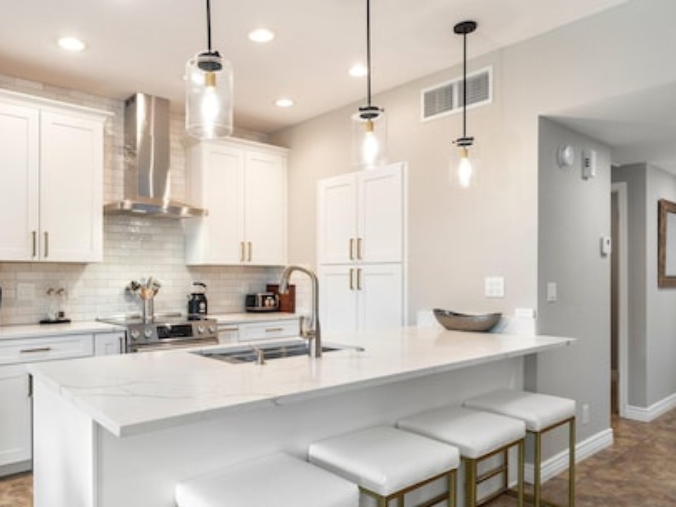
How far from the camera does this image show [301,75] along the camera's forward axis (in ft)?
12.7

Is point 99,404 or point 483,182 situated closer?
point 99,404

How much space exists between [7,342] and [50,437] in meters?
1.60

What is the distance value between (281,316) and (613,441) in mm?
2729

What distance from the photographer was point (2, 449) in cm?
291

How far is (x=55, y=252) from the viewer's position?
345 centimetres

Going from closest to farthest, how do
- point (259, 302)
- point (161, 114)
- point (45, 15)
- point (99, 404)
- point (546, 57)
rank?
point (99, 404), point (45, 15), point (546, 57), point (161, 114), point (259, 302)

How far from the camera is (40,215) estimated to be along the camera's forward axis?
3380 mm

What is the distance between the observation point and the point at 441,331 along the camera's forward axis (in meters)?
3.46

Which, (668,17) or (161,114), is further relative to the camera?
(161,114)

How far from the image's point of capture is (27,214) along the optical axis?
10.9ft

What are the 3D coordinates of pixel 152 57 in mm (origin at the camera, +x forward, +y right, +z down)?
(3398, -1237, -1302)

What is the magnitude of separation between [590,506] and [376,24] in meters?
2.93

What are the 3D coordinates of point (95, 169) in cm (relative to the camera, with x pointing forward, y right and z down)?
(368, -179, -62)

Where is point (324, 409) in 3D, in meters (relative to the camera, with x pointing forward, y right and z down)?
(2.07, -0.06, 0.62)

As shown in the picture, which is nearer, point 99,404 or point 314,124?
point 99,404

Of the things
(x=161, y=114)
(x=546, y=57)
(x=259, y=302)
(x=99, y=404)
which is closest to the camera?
(x=99, y=404)

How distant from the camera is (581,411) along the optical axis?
12.5 ft

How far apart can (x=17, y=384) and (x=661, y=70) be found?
13.1ft

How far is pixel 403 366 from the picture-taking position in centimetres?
209

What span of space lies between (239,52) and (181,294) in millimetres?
2138

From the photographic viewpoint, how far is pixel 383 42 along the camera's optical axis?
11.0 ft

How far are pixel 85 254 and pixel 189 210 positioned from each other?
89 cm
